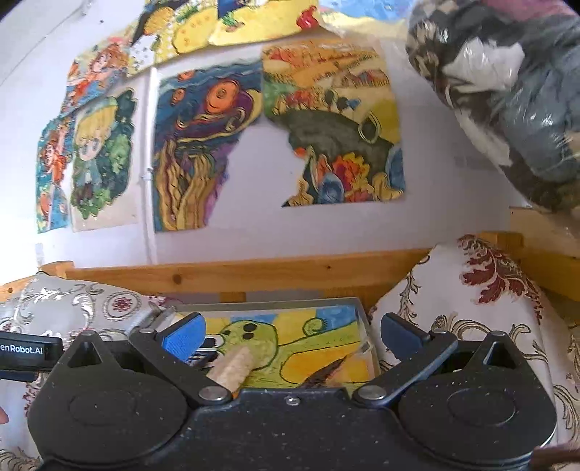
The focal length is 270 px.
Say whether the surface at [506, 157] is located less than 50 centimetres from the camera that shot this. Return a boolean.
true
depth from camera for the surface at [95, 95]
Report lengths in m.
approx. 0.506 metres
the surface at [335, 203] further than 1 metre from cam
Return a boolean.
false
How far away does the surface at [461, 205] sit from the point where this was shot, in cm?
approx. 47.8 centimetres
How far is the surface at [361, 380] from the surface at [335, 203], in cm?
approx. 32.6 centimetres
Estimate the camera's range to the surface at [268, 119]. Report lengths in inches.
approx. 19.4 inches
